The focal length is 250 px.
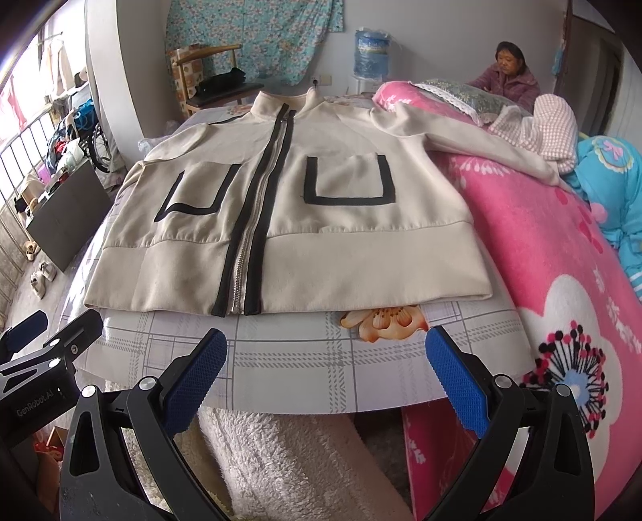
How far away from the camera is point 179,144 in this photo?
0.44 m

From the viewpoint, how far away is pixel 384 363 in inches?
7.26

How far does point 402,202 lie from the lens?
0.935 ft

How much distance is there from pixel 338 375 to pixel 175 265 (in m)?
0.20

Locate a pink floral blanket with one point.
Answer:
(562,280)

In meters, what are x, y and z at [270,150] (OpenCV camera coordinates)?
(-0.100, -0.198, 0.393)

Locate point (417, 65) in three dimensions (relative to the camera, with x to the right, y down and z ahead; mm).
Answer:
(718, -1585, 1400)

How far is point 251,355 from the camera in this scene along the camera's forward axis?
190mm

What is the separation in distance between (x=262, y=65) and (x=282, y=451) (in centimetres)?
208.8

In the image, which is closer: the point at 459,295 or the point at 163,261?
the point at 459,295

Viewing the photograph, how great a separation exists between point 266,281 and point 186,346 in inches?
3.95

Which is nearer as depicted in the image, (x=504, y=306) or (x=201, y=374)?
(x=201, y=374)

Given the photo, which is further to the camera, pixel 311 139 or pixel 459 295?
pixel 311 139

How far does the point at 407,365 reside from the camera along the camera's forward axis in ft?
0.59

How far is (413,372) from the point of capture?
0.579ft

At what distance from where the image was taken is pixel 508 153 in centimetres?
34.2

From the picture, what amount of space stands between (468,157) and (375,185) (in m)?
0.20

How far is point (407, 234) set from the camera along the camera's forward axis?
248 millimetres
